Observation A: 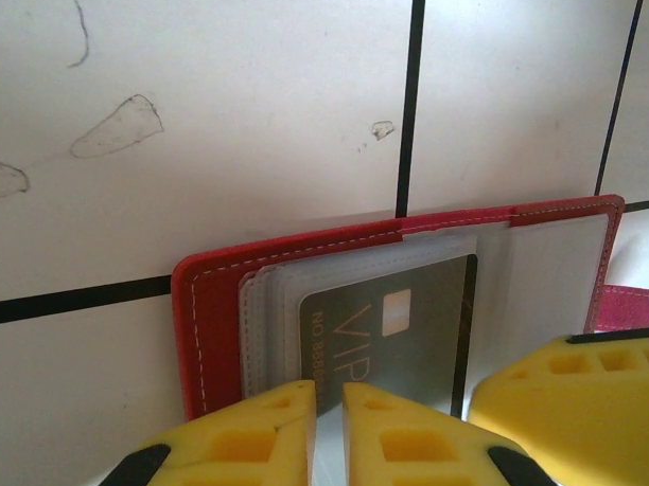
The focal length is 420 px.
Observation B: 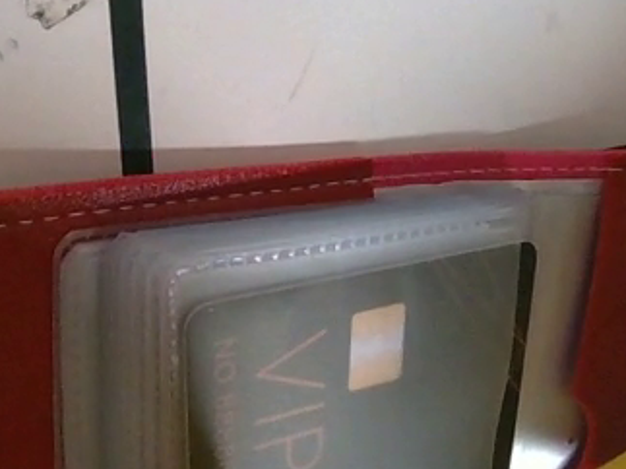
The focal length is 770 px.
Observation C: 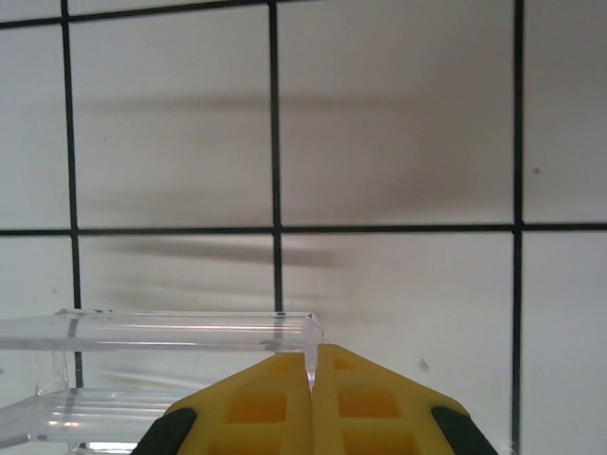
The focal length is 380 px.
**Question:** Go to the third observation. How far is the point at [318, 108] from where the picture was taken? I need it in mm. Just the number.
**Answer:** 160

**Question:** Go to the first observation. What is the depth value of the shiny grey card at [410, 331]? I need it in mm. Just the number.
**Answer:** 105

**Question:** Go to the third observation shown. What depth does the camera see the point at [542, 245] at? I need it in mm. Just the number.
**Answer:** 150

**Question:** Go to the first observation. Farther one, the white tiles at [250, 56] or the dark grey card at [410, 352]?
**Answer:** dark grey card

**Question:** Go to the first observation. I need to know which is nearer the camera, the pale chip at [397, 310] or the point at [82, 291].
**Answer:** point at [82, 291]

